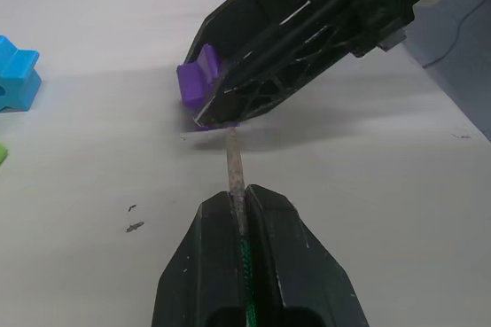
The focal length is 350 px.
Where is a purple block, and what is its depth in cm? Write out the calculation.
Location: (197, 75)
Endpoints: (182, 100), (211, 46)
Apparent size = √((211 − 182)² + (100 − 46)²) = 61 px
Actual size ≈ 3.0 cm
Distance from the camera = focal length × actual size / apparent size = 350 × 3.0 / 61 = 17.2 cm
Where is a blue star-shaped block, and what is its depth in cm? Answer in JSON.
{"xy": [4, 76], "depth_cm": 18.0}
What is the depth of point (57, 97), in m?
0.201
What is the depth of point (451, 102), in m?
0.181
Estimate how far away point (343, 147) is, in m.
0.162
